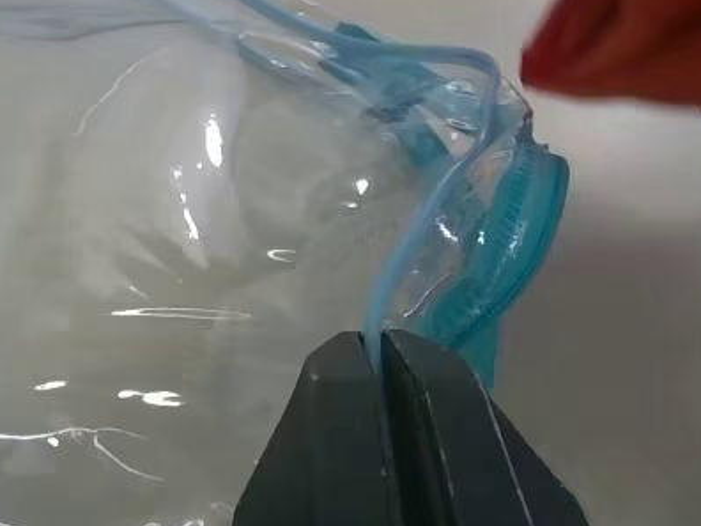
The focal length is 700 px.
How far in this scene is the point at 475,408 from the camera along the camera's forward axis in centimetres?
7.1

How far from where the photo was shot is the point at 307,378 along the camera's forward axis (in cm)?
7.5

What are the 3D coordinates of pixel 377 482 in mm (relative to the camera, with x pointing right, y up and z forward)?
(2, -20, 62)

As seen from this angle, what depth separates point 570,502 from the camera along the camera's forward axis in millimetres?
65

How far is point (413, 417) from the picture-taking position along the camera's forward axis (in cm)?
7.1

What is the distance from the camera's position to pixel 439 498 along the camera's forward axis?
0.06m

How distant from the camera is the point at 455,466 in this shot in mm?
64

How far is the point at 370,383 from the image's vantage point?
75mm

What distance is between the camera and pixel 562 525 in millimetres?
62

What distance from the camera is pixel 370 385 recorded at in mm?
75
